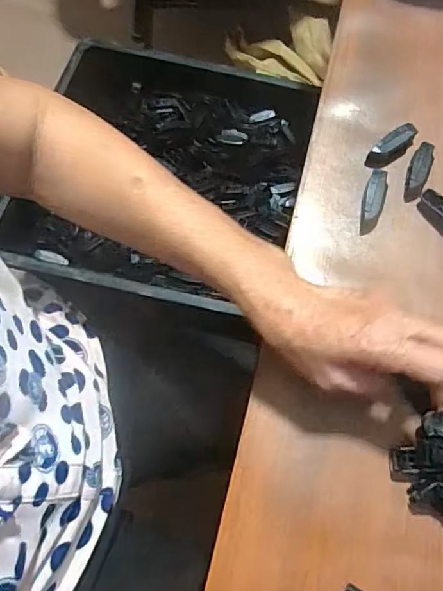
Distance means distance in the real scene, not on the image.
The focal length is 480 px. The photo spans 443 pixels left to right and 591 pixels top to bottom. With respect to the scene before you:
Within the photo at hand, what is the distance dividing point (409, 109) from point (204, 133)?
0.502m

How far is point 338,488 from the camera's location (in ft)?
1.227

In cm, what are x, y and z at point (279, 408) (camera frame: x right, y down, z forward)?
(4.9, 8.2, 38.5)

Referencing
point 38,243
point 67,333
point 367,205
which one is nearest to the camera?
point 367,205

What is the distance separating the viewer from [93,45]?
0.846 metres

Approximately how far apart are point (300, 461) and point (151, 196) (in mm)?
222

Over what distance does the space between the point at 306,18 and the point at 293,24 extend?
35 millimetres

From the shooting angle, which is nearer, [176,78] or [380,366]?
[380,366]

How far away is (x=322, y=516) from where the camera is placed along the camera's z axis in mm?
372

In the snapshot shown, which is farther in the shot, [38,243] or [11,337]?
[38,243]

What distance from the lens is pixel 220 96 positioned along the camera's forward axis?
87.8 centimetres

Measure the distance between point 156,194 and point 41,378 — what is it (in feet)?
0.495

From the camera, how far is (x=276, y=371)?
391mm

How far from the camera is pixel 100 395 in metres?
0.471

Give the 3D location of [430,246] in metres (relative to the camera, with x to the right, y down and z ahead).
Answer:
(0.191, -0.045, 0.409)

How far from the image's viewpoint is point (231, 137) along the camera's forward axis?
869mm

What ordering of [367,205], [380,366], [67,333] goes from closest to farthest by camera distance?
[380,366], [367,205], [67,333]

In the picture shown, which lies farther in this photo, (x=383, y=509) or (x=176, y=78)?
(x=176, y=78)

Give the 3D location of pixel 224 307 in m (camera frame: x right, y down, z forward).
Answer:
(0.013, 0.009, 0.709)

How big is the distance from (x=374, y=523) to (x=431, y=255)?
8.51 inches

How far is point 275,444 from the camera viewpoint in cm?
38.1

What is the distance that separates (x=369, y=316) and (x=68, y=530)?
27.0cm

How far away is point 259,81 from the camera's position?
2.702ft
